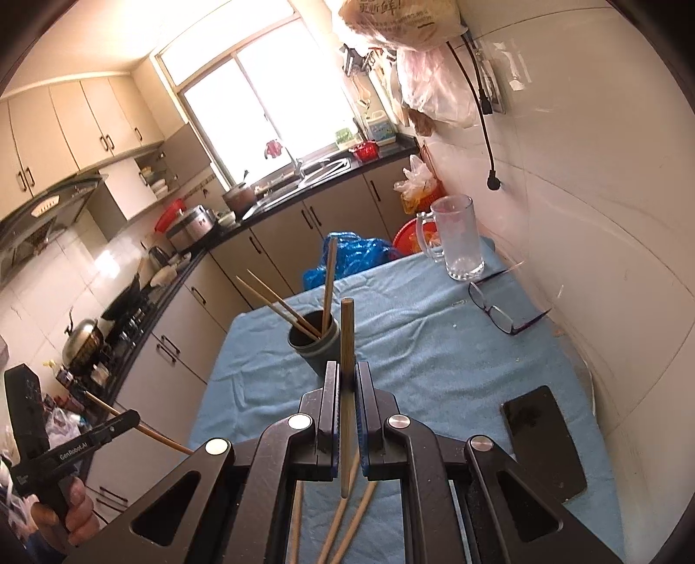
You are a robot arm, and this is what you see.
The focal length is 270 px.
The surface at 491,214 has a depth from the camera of 27.7 inches.
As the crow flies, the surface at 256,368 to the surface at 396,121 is 55.9 inches.
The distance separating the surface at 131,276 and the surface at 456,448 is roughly 80.9 inches.
